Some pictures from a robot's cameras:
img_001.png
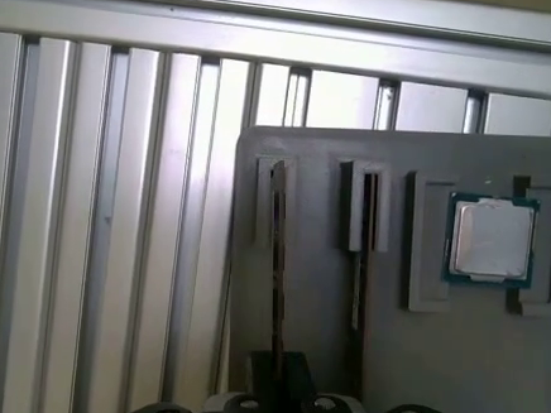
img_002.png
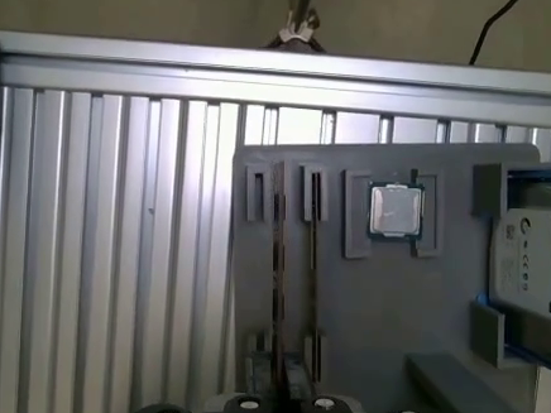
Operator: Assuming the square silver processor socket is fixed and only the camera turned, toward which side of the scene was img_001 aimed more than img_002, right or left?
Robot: Left
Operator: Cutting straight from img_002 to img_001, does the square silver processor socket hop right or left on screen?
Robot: Right
